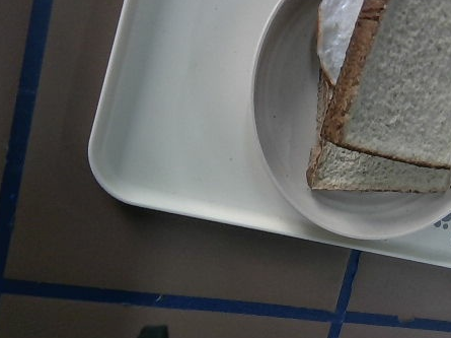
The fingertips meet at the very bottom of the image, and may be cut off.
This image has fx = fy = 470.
Q: What two moves in the plane perpendicular to the gripper's axis would put the TCP in line with the bread @ 411,76? In metres, please. Return JSON. Positive means right and up.
A: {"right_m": 0.072, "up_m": 0.098}
Q: What's the lateral misalignment of the tray @ 167,117 relative to the jaws? In metres, please. Return JSON. Count right as positive.
A: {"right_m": -0.079}
Q: The plate @ 279,146: how far in front of the fingers, along the direction the hand points? In metres, please. Return JSON.
A: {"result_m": 0.169}
Q: Tool tip moves 0.2 m along its heading. Still short of the tray @ 167,117 afterwards? Return JSON.
A: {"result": false}
Q: How far off is the bread @ 411,76 from whoever took this picture? In metres, please. Return JSON.
A: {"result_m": 0.285}
Q: Which direction and how far sideways to align the fingertips with the plate @ 279,146? In metres, please. Return JSON. Positive means right.
A: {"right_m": -0.008}
